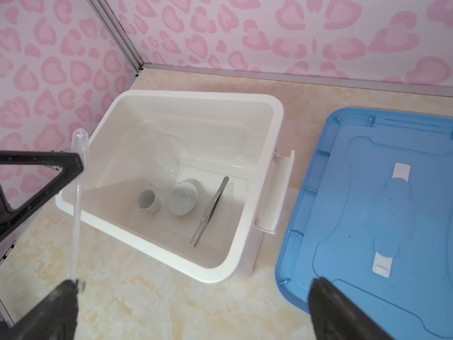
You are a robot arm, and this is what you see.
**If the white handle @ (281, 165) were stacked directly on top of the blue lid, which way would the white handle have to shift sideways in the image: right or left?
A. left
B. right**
B.

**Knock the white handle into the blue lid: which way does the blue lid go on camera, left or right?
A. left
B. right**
B.

